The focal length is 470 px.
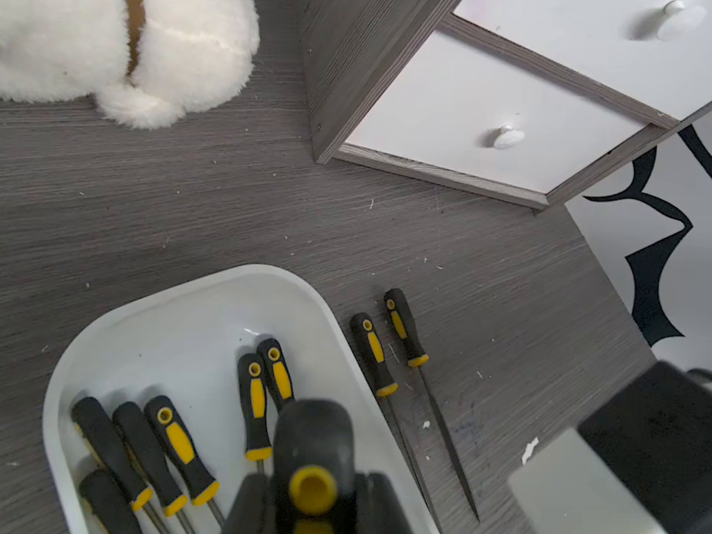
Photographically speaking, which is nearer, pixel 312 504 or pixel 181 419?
pixel 312 504

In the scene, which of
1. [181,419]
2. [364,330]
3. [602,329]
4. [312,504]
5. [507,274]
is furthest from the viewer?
[602,329]

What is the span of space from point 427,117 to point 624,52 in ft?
0.506

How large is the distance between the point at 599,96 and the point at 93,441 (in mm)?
453

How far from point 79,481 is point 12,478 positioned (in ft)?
0.111

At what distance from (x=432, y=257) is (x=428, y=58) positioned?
184 mm

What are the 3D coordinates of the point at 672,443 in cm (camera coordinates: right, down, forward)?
(5.8, 3.1, 9.6)

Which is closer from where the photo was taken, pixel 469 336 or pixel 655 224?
pixel 469 336

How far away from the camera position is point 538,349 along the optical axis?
508 mm

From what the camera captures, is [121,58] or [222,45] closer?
[121,58]

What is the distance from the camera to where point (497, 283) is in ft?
1.688

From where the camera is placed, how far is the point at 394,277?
0.435m

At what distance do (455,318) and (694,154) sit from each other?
1.283ft

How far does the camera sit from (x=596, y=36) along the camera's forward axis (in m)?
0.360

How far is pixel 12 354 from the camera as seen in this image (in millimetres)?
245

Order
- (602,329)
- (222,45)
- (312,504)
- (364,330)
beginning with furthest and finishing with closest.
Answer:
1. (602,329)
2. (364,330)
3. (222,45)
4. (312,504)

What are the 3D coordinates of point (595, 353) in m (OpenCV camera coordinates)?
(0.264, 0.089, 0.560)

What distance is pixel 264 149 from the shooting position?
40.8 centimetres

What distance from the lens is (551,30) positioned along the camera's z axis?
1.137ft

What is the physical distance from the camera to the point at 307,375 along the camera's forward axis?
0.314 m

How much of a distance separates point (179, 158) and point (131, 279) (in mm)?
106

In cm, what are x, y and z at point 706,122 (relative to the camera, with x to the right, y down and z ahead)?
(41.3, -16.4, 59.4)

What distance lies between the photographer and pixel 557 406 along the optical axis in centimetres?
48.9
